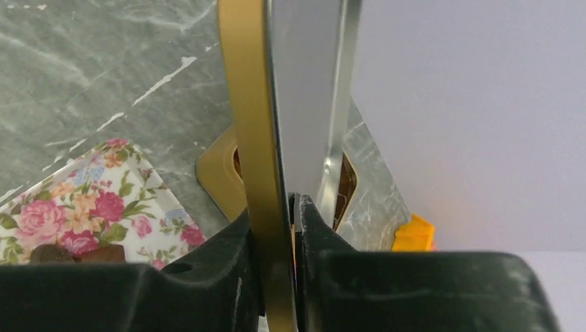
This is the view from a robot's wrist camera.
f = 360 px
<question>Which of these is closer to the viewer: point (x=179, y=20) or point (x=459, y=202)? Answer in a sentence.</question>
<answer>Point (x=179, y=20) is nearer.</answer>
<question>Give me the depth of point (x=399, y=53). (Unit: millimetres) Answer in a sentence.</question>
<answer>Point (x=399, y=53) sits about 584 millimetres away.</answer>
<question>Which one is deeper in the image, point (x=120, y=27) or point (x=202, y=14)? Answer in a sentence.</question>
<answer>The farther one is point (x=202, y=14).</answer>
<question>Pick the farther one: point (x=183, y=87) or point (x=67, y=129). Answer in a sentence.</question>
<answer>I think point (x=183, y=87).</answer>
